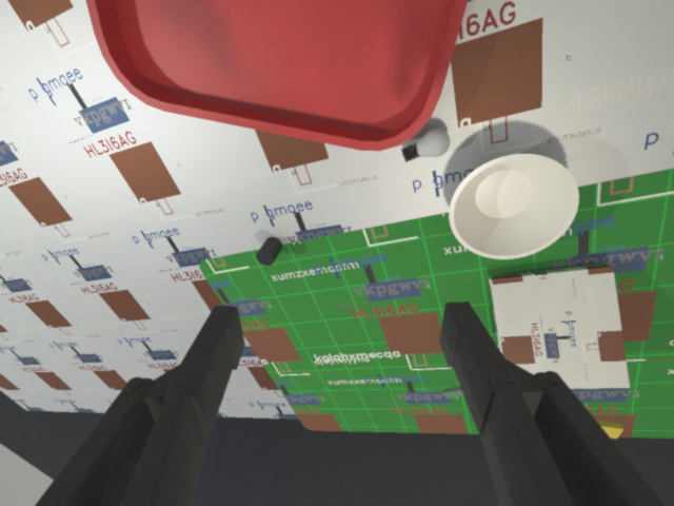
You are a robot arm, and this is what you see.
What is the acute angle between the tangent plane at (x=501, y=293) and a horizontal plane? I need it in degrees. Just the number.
30

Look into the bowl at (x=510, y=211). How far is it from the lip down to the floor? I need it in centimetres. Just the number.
2.8

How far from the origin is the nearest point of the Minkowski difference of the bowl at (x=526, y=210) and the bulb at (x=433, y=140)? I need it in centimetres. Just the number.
2.5

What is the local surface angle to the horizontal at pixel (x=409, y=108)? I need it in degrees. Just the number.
0

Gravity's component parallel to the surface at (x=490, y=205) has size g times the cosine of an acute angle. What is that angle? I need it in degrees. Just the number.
90

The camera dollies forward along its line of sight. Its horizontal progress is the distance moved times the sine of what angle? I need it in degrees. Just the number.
37

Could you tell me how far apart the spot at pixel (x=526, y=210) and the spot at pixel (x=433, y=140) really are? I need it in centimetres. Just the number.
10.1

